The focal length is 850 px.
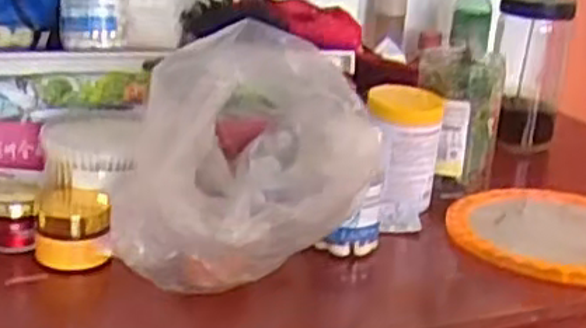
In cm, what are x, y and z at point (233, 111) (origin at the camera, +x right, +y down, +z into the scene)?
(-5.2, -4.5, 74.3)

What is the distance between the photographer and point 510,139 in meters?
0.95

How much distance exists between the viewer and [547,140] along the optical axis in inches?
38.18

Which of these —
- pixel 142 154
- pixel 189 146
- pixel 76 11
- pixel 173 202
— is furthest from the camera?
pixel 76 11

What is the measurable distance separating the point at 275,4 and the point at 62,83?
25.6cm

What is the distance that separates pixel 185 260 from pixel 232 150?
212 millimetres

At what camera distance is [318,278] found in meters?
0.65

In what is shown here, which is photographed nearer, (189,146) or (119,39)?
(189,146)

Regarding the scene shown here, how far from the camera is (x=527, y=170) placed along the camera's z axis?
0.97 metres

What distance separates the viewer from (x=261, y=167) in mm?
695

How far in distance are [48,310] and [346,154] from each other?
25.1 cm

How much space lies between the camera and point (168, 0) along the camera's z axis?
2.495 ft

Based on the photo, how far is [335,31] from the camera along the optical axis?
2.660 feet

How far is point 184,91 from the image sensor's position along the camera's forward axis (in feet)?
2.07

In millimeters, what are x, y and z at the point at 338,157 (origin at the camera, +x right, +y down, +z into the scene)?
(33, -4, 618)

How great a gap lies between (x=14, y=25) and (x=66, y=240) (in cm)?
22.8

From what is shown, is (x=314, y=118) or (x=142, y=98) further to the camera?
(x=142, y=98)

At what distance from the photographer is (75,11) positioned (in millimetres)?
710

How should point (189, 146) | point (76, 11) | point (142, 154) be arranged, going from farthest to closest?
point (76, 11) > point (142, 154) > point (189, 146)

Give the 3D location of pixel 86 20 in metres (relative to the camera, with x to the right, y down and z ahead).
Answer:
(-0.170, -0.118, 0.710)

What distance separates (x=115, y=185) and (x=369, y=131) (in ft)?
0.64

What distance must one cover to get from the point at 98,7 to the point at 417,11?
1.569ft

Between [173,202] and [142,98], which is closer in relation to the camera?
[173,202]
